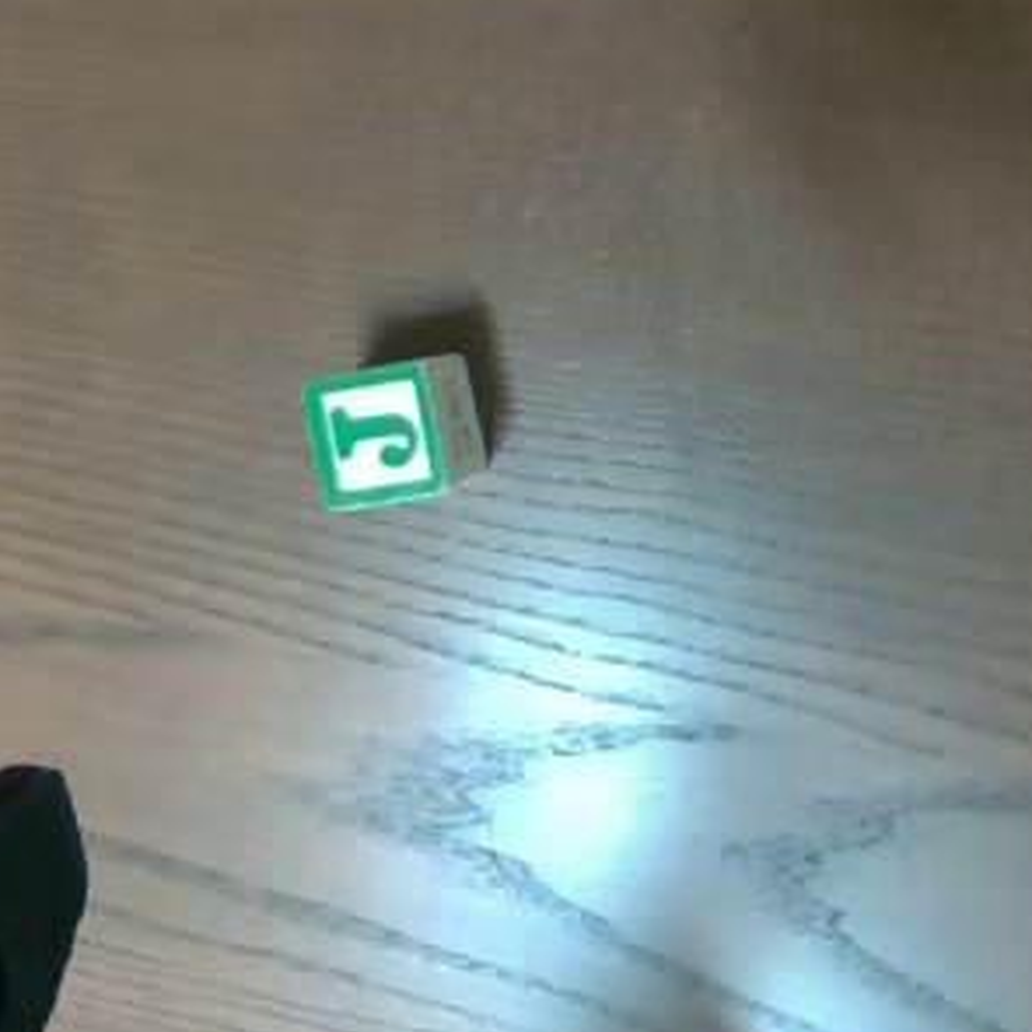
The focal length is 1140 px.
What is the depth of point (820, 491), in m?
0.263
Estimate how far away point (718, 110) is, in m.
0.258
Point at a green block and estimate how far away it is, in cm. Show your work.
Position in the image: (397, 442)
Opposite edges: (317, 450), (478, 417)
Apparent span = sqrt((478 - 317)**2 + (450 - 417)**2) = 164 px
Physical span ~ 3.8 cm
Depth = focal length * physical span / apparent span = 1140 * 3.8 / 164 = 26.4 cm
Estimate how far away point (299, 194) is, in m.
0.280
